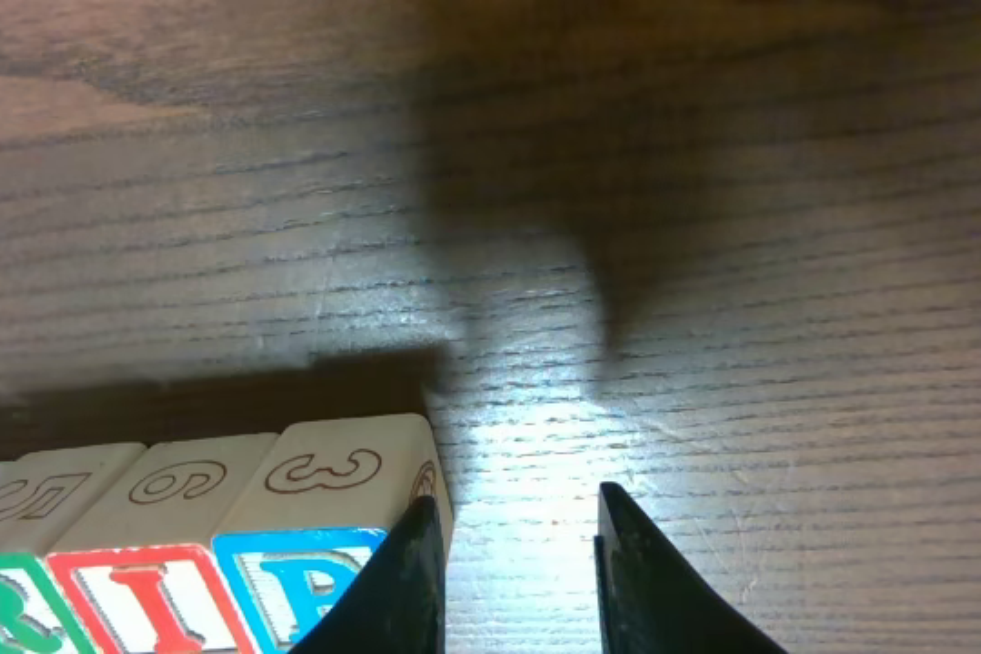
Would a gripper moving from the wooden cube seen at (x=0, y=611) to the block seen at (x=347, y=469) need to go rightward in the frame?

yes

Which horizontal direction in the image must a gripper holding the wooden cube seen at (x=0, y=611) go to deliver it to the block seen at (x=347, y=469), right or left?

right

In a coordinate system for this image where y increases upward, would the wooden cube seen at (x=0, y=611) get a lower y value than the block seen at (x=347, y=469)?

yes

